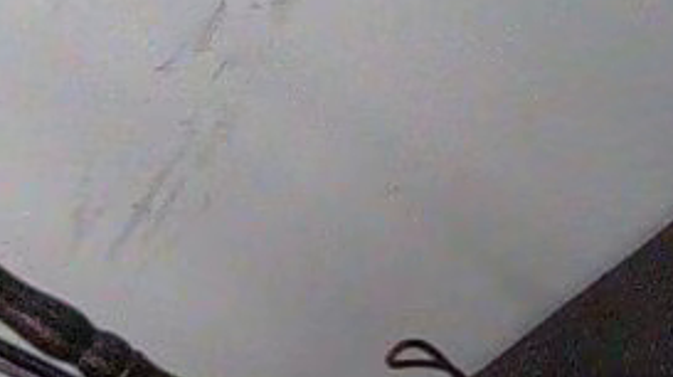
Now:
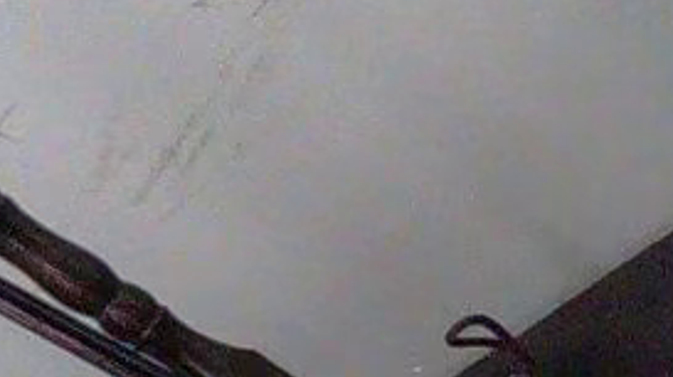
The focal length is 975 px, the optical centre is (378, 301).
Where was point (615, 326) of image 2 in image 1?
[571, 354]
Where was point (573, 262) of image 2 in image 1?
[530, 295]
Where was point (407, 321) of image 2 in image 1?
[376, 360]
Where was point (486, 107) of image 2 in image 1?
[438, 152]
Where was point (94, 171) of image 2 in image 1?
[69, 230]
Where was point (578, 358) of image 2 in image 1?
out of view
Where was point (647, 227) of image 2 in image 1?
[597, 259]
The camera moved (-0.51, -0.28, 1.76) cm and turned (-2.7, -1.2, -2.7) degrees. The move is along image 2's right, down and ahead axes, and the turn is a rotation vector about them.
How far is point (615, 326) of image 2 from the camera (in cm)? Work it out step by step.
Match in image 1: (571, 354)
Lens distortion: small
Without the rotation = (571, 354) rotated by (2.7, 1.2, 2.7) degrees = (590, 318)
Disparity in x = 590 - 615 = -25 px
Pixels from centre = 590 - 378 = 212 px
Depth = (focal length * move right - pixels from centre * move ahead) / disparity = (975 * (-0.51) - 212 * 1.76) / (-25) = (-497.25 - 373.12) / (-25) = -870.37 / (-25) = 34.8 cm
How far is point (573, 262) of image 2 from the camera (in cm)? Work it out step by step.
Match in image 1: (530, 295)
Lens distortion: small
Without the rotation = (530, 295) rotated by (2.7, 1.2, 2.7) degrees = (552, 257)
Disparity in x = 552 - 573 = -21 px
Pixels from centre = 552 - 378 = 174 px
Depth = (focal length * move right - pixels from centre * move ahead) / disparity = (975 * (-0.51) - 174 * 1.76) / (-21) = (-497.25 - 306.24) / (-21) = -803.49 / (-21) = 38.3 cm
